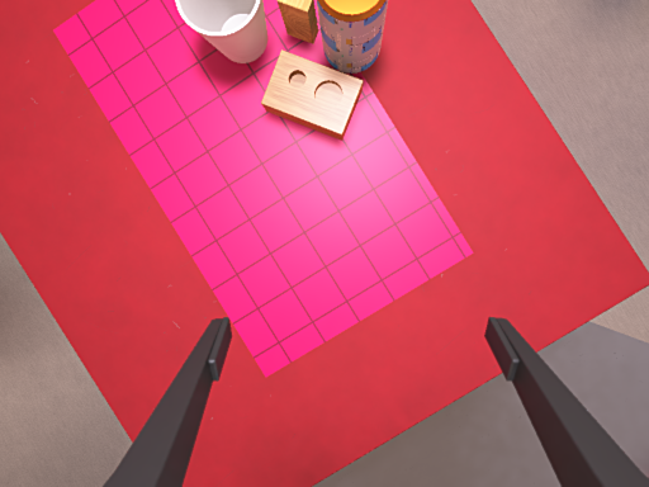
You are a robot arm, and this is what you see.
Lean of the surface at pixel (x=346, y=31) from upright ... 0 degrees
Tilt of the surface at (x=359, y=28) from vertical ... 0 degrees
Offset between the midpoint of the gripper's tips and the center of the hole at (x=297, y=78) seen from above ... 21 centimeters
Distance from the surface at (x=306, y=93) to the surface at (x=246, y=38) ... 8 centimeters
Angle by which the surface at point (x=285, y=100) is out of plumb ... 90 degrees
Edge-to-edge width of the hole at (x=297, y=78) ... 2 centimeters
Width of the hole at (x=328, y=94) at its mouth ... 3 centimeters
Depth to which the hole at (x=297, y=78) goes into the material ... 1 centimeter
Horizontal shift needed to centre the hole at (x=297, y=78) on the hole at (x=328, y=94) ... 4 centimeters
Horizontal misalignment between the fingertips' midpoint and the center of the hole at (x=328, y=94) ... 19 centimeters
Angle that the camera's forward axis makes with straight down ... 4 degrees
